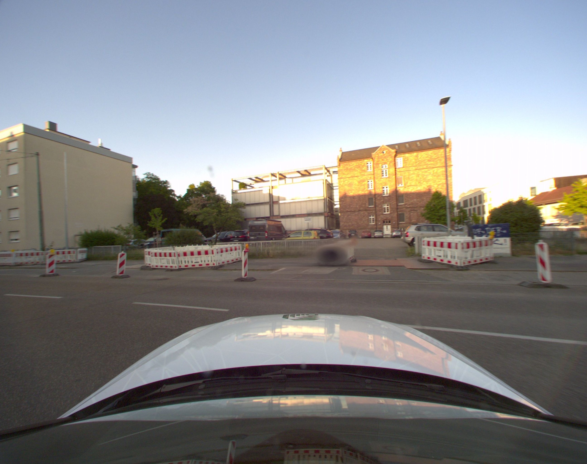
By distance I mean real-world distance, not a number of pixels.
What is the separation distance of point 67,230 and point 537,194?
302ft

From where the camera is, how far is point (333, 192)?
55.5m

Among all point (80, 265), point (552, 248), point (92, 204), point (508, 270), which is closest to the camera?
point (508, 270)

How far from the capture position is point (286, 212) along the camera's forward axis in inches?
2138

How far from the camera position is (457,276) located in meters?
7.63

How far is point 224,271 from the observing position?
11.2 meters

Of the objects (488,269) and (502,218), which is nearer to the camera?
(488,269)

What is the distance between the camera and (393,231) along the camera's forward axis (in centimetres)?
3853

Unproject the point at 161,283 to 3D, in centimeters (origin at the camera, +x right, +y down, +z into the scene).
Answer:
(-553, 211, 891)

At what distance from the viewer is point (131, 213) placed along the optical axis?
38.0m

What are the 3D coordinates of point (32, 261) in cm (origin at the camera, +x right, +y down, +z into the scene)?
(-2119, 241, 1757)

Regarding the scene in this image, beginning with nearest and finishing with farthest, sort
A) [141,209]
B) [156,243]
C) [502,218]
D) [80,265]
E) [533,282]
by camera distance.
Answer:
[533,282], [502,218], [80,265], [156,243], [141,209]

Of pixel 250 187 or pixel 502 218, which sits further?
pixel 250 187

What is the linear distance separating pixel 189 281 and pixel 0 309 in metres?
4.73

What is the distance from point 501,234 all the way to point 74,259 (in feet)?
95.7

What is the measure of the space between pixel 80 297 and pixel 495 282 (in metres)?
12.8

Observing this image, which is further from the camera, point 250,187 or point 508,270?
point 250,187

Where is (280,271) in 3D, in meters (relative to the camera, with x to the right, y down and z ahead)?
(-0.79, 1.89, 10.36)

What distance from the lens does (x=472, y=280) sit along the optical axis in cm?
695

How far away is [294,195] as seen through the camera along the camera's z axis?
176 ft

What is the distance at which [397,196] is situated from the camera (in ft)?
151

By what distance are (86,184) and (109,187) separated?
9.62 feet

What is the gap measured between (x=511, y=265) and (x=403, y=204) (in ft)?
128
